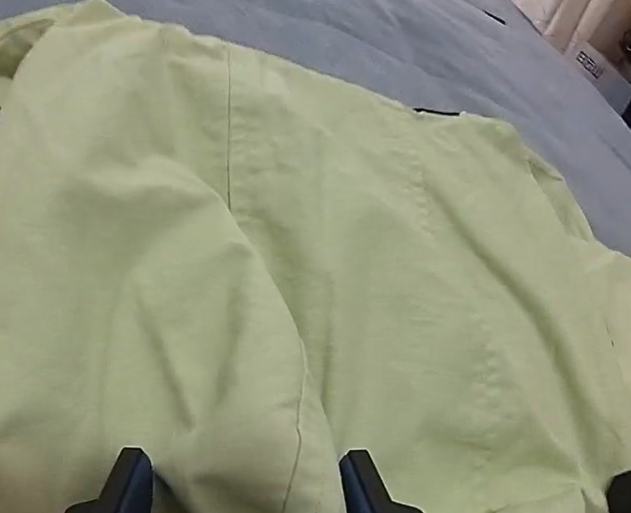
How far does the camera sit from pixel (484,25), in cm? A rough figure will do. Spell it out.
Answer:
sixty centimetres
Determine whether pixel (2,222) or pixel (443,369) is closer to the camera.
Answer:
pixel (2,222)
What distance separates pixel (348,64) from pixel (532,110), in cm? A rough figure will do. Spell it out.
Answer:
twenty-four centimetres
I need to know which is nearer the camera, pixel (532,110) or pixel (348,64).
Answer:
pixel (348,64)
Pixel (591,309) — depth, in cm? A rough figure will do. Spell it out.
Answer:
nineteen centimetres
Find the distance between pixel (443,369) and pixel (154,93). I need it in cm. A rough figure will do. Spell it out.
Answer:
twelve centimetres
